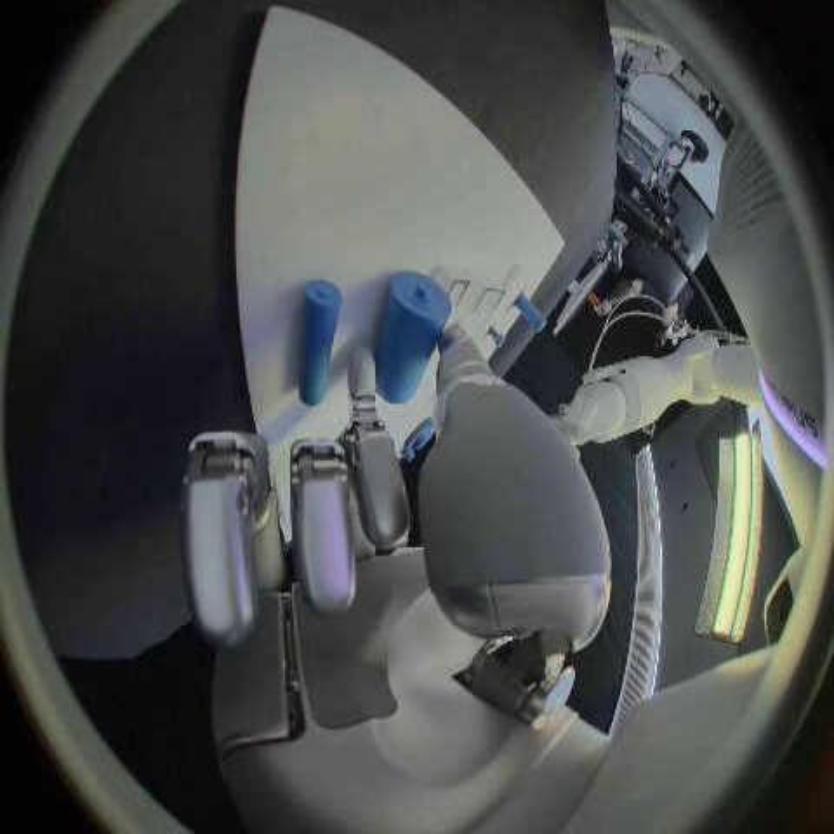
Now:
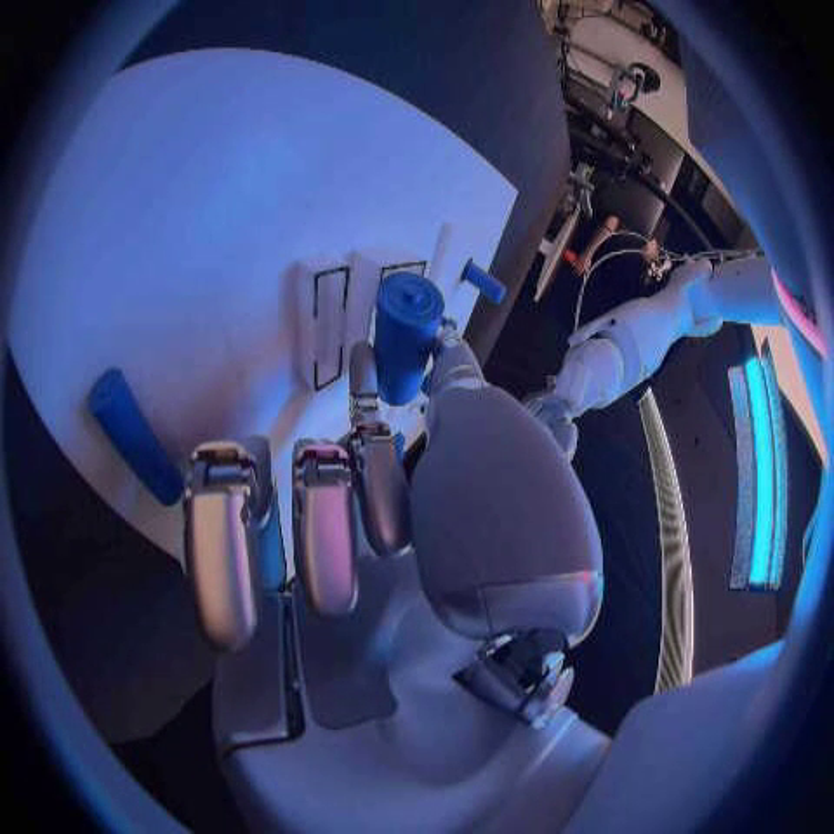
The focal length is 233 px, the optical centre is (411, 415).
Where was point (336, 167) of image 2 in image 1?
[475, 209]
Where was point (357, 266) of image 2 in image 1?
[471, 280]
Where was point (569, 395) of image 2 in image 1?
[576, 422]
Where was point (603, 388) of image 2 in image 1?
[606, 425]
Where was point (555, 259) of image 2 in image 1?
[579, 299]
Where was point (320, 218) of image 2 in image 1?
[458, 238]
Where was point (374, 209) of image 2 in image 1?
[483, 242]
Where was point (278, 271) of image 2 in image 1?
[427, 264]
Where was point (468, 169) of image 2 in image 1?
[538, 224]
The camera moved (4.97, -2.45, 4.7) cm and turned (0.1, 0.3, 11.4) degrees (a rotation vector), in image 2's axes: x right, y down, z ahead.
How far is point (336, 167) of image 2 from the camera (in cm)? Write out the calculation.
Same point in image 1: (475, 209)
Lens distortion: too large to triangulate
Depth: about 7.3 cm
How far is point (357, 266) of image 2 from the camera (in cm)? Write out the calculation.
Same point in image 1: (471, 280)
Lens distortion: too large to triangulate
Depth: about 9.8 cm
